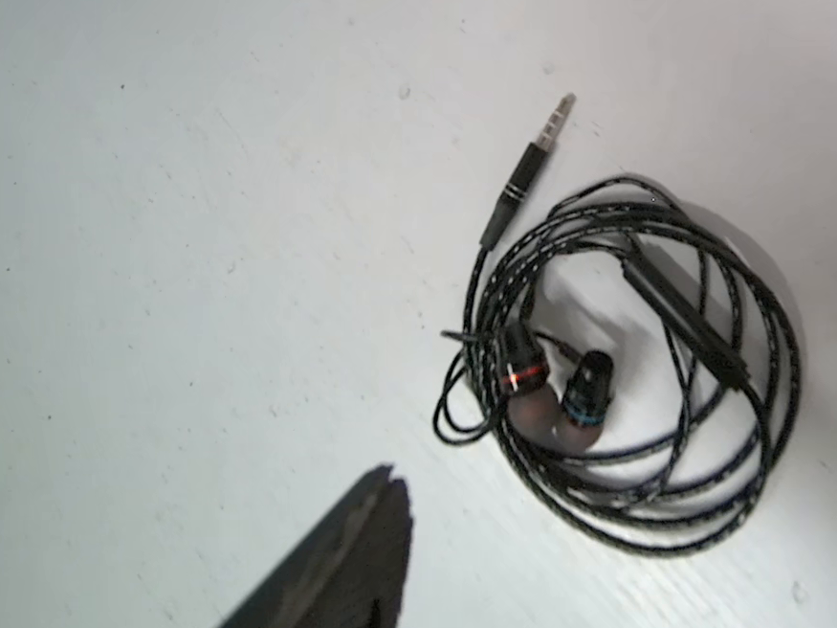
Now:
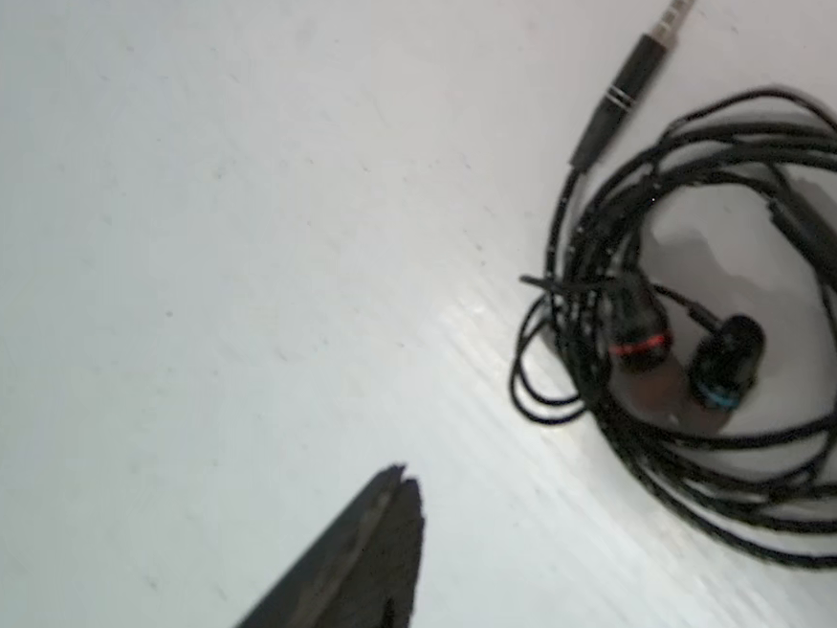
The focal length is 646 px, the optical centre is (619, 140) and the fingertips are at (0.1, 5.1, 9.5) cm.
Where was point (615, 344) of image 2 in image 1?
[506, 377]
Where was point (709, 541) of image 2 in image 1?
[593, 542]
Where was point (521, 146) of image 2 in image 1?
[448, 232]
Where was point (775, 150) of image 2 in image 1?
[628, 223]
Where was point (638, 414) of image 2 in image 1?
[530, 438]
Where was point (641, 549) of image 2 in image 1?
[542, 554]
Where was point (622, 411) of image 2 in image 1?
[518, 435]
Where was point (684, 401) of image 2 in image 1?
[561, 424]
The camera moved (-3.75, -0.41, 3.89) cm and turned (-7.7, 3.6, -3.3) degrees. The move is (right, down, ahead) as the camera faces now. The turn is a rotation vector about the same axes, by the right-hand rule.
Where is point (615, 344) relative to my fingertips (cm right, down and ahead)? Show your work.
Match in image 1: (506, 377)
Lens distortion: small
Without the rotation = (506, 377) rotated by (7.7, -3.6, 3.3) degrees = (458, 277)
Disparity in x = 458 − 615 = -157 px
Pixels from centre = 458 − 619 = -161 px
Depth = (focal length × move right − pixels from centre × move ahead) ÷ disparity = (646 × (-3.75) − (-161) × 3.89) ÷ (-157) = (-2422.5 − (-626.29)) ÷ (-157) = -1796.21 ÷ (-157) = 11.4 cm
Right of the camera ≈ -0.1 cm
Down from the camera ≈ 3.4 cm
From the fingertips = (right, down, depth) − fingertips = (-0.1, 3.4, 11.4) − (0.1, 5.1, 9.5) = (-0.2, -1.7, 1.9) cm
Between the fingers? no
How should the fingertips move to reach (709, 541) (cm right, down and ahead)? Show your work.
Match in image 1: (593, 542)
Lens distortion: small
Without the rotation = (593, 542) rotated by (7.7, -3.6, 3.3) degrees = (536, 429)
Disparity in x = 536 − 709 = -173 px
Pixels from centre = 536 − 619 = -83 px
Depth = (focal length × move right − pixels from centre × move ahead) ÷ disparity = (646 × (-3.75) − (-83) × 3.89) ÷ (-173) = (-2422.5 − (-322.87)) ÷ (-173) = -2099.63 ÷ (-173) = 12.1 cm
Right of the camera ≈ 1.7 cm
Down from the camera ≈ 7.0 cm
From the fingertips = (right, down, depth) − fingertips = (1.7, 7.0, 12.1) − (0.1, 5.1, 9.5) = (1.6, 1.9, 2.6) cm
Between the fingers? no
